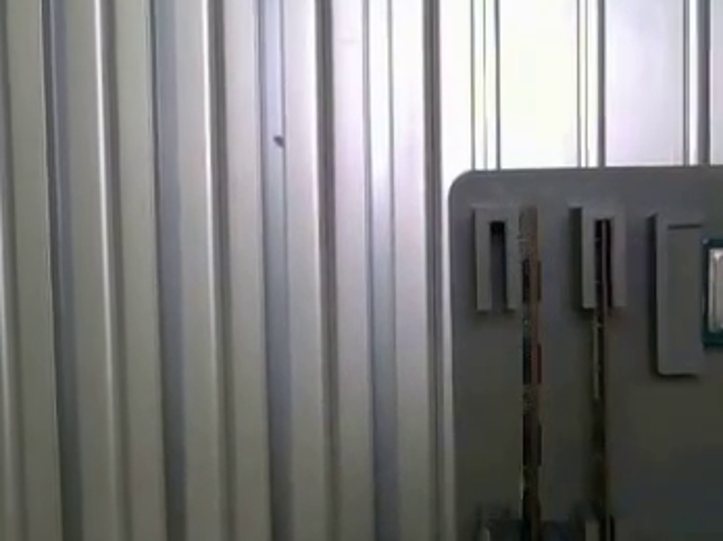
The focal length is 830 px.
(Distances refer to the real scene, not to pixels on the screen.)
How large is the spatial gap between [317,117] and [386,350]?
9.0 cm

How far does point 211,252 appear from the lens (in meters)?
0.316

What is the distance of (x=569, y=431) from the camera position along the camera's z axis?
0.295 metres

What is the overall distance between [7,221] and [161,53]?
0.085 metres

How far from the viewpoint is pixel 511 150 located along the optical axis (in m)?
0.301

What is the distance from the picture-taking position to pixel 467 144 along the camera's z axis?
11.94 inches

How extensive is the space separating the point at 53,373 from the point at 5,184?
7.3 cm

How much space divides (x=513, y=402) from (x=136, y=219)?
6.12 inches

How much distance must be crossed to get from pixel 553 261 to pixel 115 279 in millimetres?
163

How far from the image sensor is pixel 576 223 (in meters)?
0.292

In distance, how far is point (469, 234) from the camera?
0.978ft

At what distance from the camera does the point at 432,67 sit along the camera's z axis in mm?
305

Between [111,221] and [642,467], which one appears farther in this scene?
[111,221]

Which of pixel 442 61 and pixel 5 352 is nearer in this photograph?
pixel 442 61

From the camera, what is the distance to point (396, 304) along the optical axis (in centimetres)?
30.8

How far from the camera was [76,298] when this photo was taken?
12.70 inches

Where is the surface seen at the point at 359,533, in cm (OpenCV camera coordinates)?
(0.0, 10.0, 31.2)

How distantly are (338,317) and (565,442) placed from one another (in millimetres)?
96

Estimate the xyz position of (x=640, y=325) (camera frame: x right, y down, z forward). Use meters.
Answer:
(0.102, 0.020, 0.290)

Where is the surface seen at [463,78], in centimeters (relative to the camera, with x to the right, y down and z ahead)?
(3.8, -7.1, 30.3)

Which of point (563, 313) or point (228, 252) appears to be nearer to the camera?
point (563, 313)
